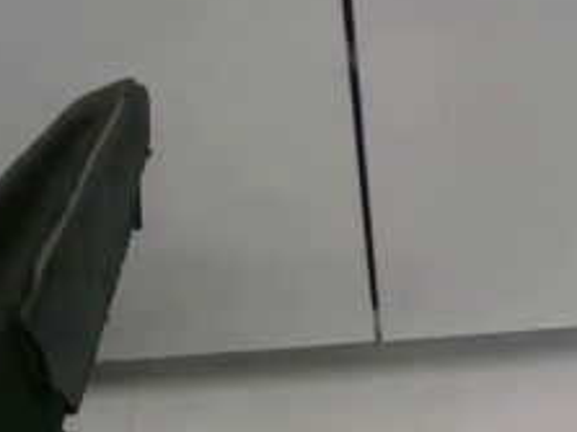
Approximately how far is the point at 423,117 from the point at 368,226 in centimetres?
10.2

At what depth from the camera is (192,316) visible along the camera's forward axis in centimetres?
57.0

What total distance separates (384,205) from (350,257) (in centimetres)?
5.9

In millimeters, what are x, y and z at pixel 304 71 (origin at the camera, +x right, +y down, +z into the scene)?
(8, -64, 374)

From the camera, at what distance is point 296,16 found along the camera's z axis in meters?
0.348

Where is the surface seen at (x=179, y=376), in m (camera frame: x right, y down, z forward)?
(-0.075, 0.114, 0.643)

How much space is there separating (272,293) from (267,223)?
7.9 cm

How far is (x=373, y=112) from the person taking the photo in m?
0.393

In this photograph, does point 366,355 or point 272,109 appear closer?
point 272,109

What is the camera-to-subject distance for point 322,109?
0.394 metres

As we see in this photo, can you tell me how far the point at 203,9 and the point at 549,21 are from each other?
0.470ft

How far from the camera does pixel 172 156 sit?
1.409 feet

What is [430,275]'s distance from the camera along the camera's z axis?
51.1 centimetres

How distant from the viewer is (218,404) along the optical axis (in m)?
0.630

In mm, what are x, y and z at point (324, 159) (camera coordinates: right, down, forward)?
(19, -29, 426)

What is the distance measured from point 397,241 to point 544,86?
0.470 feet

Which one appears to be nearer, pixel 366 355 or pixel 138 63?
pixel 138 63

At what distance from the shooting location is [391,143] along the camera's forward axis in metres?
0.410

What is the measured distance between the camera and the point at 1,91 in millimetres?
398

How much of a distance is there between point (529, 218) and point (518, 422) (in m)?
0.199
